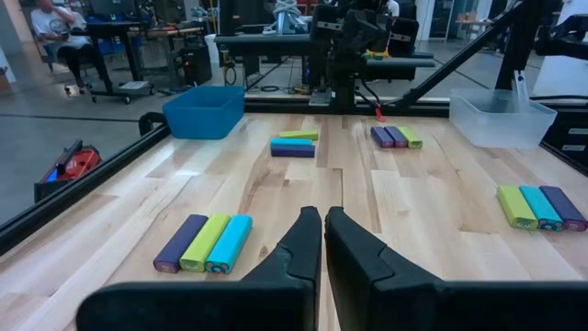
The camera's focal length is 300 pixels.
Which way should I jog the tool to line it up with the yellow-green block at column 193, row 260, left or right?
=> Left.
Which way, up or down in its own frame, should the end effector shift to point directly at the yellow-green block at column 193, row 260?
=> Down.
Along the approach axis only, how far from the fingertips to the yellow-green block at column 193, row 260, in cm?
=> 14.2 centimetres.
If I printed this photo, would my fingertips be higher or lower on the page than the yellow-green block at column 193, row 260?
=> Higher.
